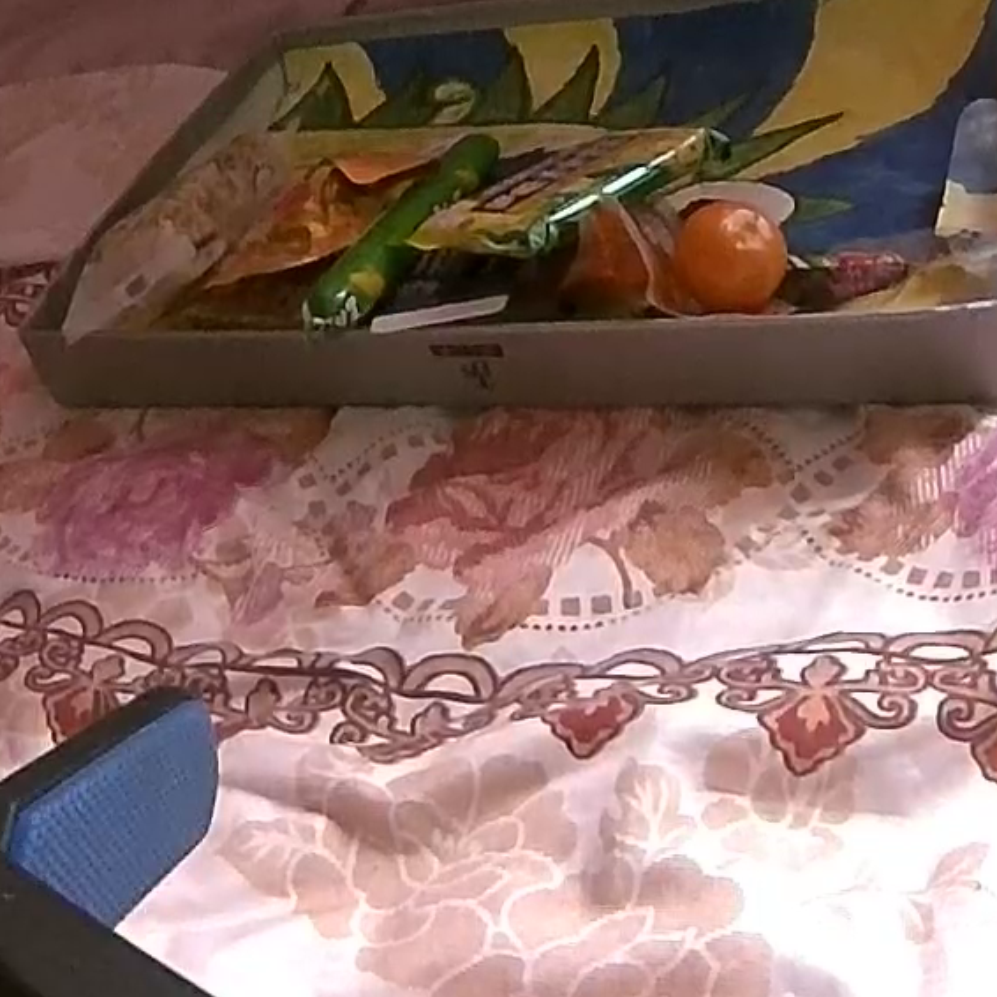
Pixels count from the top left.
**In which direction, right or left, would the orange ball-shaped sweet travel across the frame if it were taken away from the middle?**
right

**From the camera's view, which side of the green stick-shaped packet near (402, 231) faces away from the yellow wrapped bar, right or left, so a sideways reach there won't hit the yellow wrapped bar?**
left

